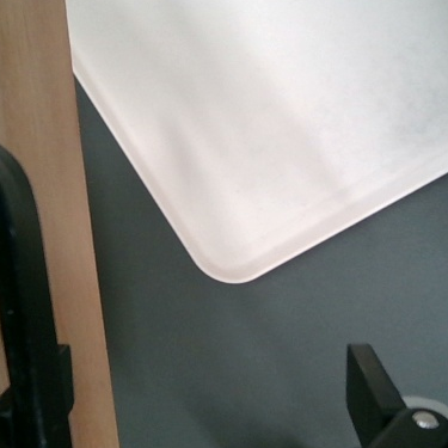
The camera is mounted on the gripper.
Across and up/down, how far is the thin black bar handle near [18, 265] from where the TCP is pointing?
Just 0.036 meters to the left and 0.045 meters up.
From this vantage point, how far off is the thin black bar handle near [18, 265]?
The thin black bar handle near [18, 265] sits about 0.098 meters away.
